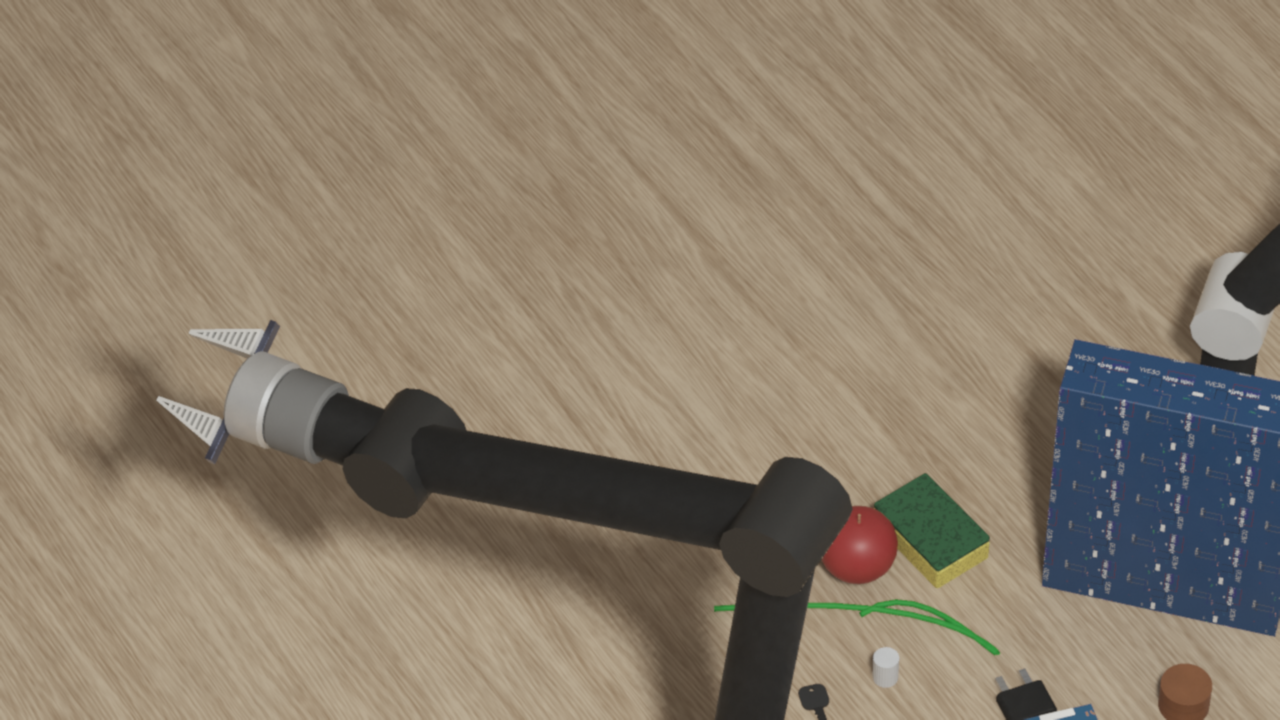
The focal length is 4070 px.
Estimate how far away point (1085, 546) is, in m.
3.51
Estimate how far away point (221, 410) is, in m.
3.72
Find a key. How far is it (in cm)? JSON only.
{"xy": [814, 699], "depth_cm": 349.1}
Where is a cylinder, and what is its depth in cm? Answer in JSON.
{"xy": [1185, 693], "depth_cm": 345.3}
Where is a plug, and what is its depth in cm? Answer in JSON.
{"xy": [1024, 698], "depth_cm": 347.3}
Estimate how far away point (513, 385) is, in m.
3.73
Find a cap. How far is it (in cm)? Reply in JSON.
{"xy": [885, 667], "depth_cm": 348.0}
